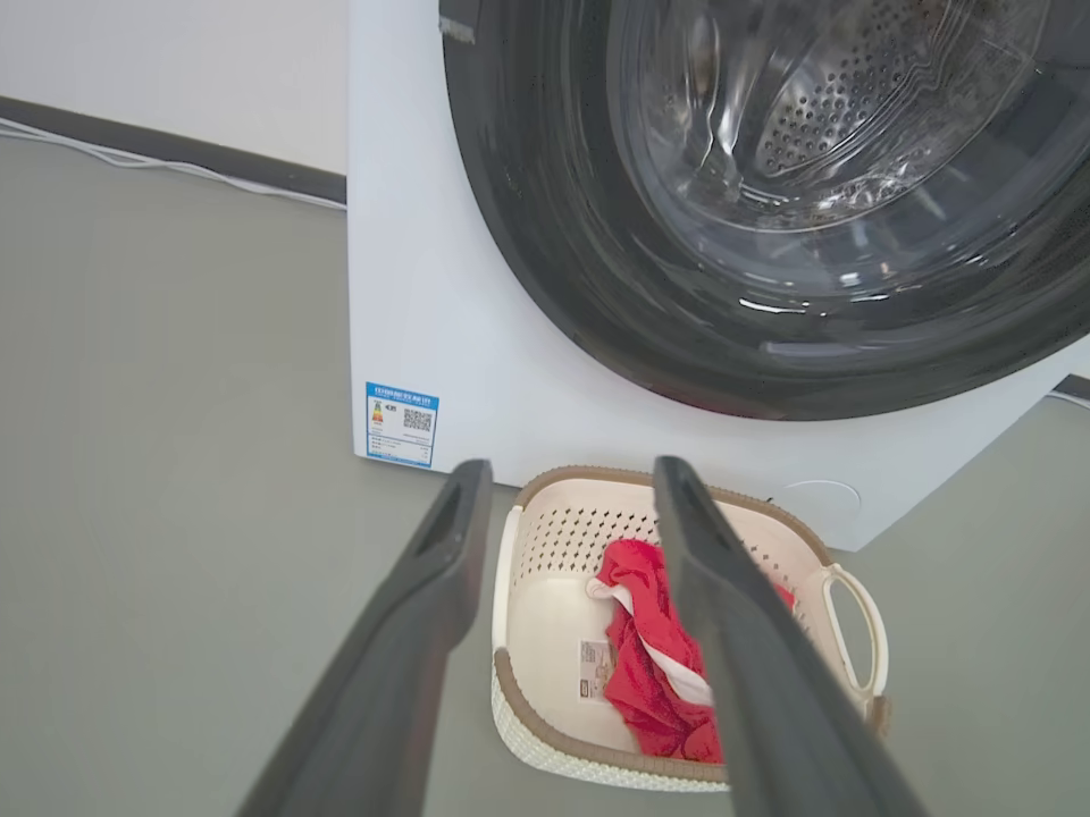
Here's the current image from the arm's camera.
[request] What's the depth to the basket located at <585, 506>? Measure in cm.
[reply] Approximately 53.3 cm.
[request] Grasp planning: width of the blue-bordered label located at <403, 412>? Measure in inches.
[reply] Roughly 2.9 in.
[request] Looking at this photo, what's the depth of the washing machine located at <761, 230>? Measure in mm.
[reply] 436 mm from the camera.
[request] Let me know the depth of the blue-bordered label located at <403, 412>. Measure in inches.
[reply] The camera is 22.3 in from the blue-bordered label located at <403, 412>.
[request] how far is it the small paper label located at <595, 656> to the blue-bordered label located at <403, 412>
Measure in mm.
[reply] About 307 mm, straight-line.
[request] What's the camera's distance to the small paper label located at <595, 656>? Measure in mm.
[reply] That's 535 mm.
